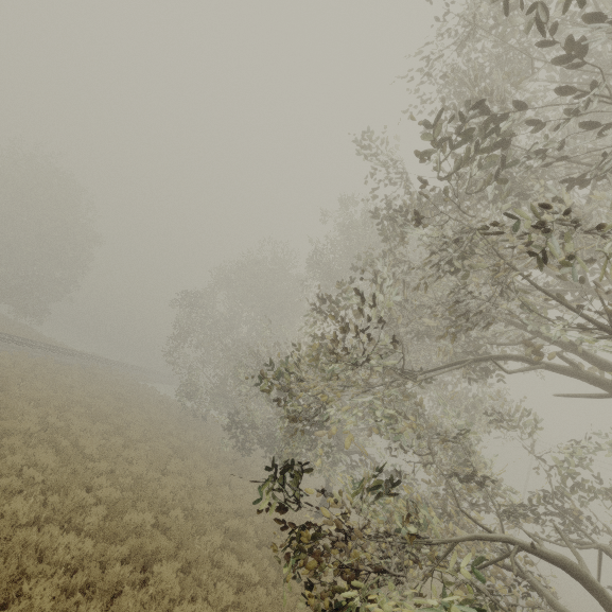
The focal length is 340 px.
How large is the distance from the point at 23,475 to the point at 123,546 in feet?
10.8

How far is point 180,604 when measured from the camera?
259 inches

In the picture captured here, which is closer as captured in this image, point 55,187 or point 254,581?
point 254,581

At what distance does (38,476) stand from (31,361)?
15.8 m

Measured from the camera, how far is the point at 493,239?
233 inches

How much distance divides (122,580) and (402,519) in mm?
5324

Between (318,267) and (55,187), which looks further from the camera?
(55,187)

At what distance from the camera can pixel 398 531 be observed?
562cm

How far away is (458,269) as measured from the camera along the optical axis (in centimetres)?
544

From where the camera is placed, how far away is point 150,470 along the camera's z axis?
42.2 ft

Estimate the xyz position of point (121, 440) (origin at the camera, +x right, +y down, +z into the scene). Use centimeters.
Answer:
(-798, 581, 1452)

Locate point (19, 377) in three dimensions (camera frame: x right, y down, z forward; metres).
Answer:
(-14.24, 3.52, 16.50)

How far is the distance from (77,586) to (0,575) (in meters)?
1.34

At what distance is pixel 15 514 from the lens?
22.3ft

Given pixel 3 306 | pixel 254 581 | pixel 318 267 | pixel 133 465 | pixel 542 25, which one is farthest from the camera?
pixel 3 306

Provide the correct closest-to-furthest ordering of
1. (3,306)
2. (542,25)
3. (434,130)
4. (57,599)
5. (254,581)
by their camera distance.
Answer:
(542,25), (434,130), (57,599), (254,581), (3,306)

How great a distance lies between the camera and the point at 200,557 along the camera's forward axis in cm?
827

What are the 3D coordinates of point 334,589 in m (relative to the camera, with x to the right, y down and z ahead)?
(0.37, 3.68, 4.48)

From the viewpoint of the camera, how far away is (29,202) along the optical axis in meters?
33.0

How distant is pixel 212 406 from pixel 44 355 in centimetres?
1302

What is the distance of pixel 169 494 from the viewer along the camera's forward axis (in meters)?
10.7
